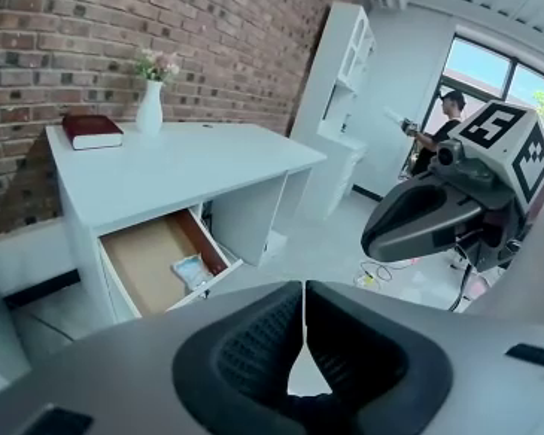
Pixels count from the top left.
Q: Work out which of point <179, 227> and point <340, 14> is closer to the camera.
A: point <179, 227>
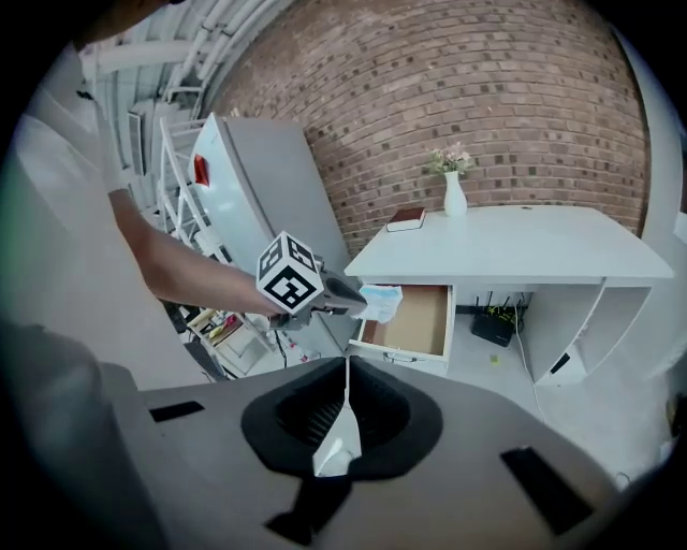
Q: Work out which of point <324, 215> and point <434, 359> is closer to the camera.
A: point <434, 359>
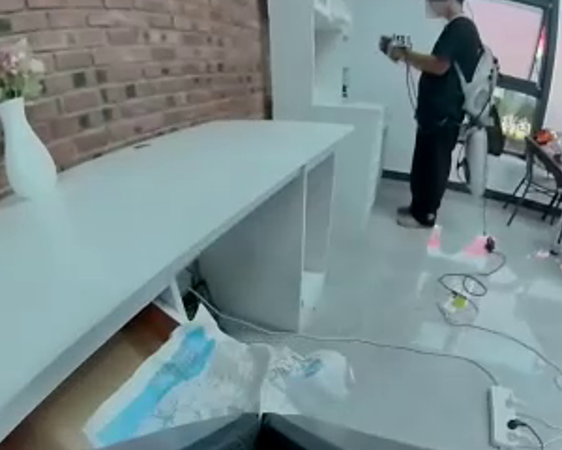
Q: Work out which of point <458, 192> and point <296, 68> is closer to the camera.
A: point <296, 68>
